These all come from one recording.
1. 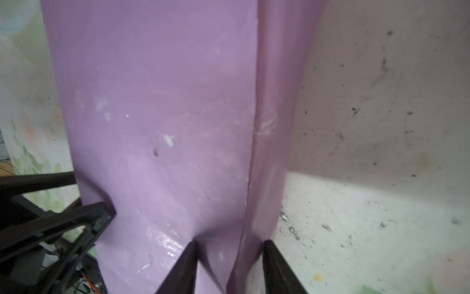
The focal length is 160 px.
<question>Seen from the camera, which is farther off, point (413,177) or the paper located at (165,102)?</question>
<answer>point (413,177)</answer>
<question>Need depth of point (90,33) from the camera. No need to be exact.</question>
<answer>8 cm</answer>
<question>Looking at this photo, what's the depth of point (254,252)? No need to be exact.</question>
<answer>9 cm</answer>
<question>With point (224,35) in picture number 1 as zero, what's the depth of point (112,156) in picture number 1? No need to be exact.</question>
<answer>4 cm</answer>
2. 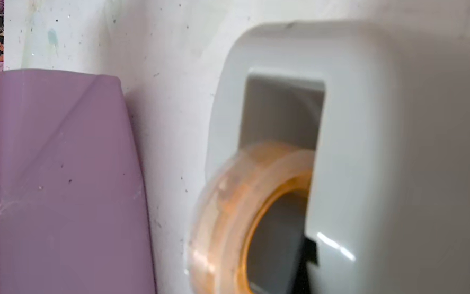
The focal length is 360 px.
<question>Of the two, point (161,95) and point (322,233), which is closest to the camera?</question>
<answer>point (322,233)</answer>
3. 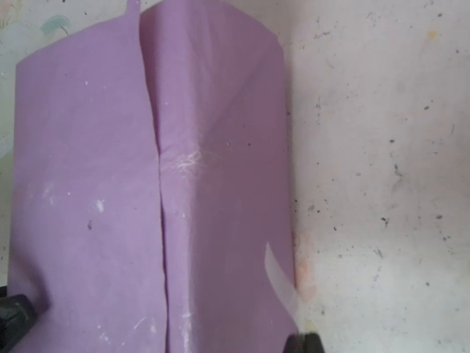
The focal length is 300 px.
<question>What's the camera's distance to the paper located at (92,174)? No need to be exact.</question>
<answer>16 cm</answer>
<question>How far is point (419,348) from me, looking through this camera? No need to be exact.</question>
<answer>13 cm</answer>
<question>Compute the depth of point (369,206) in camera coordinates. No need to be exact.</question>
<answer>15 cm</answer>
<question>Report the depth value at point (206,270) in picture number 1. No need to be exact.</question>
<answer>9 cm</answer>
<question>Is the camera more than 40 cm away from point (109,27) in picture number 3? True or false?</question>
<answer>false</answer>
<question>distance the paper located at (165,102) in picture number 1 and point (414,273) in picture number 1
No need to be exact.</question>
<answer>19 cm</answer>
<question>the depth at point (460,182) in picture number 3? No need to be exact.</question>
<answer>13 cm</answer>
